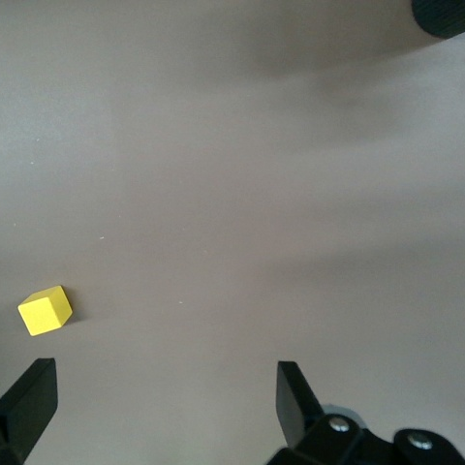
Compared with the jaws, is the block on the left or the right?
left

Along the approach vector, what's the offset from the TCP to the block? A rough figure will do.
35 cm

